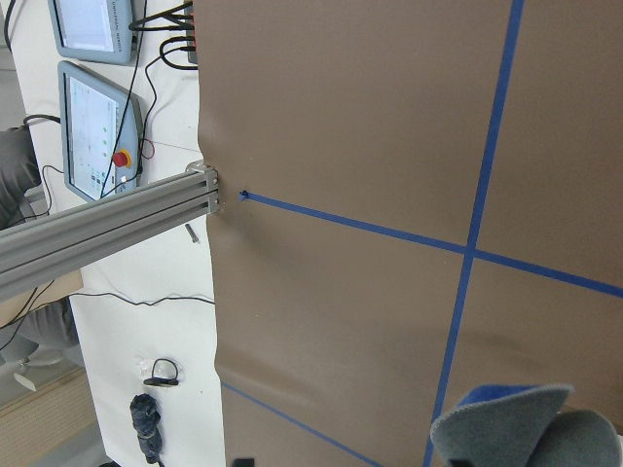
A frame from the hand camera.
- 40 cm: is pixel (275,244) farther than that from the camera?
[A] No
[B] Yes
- [B]
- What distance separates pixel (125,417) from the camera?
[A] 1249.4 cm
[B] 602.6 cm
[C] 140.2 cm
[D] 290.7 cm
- [C]
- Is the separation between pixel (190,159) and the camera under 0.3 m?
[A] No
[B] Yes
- [A]
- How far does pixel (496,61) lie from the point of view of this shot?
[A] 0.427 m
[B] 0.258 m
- [A]
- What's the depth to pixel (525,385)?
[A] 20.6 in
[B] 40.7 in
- [A]
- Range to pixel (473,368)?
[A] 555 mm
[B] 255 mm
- [A]
